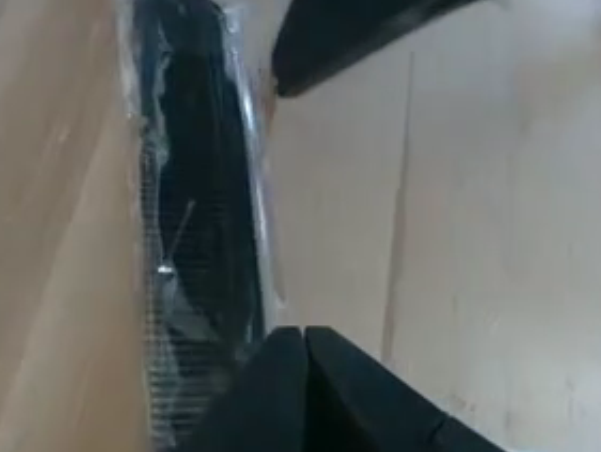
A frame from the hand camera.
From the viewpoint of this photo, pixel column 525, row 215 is 23.4 cm away.
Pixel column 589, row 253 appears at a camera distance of 24.3 cm.
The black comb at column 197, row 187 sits 17.5 cm from the camera.
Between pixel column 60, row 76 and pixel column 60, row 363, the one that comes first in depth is pixel column 60, row 363.
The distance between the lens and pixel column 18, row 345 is 13.9 cm.
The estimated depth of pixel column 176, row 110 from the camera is 18.1 cm.
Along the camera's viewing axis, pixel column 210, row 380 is 15.7 cm out.
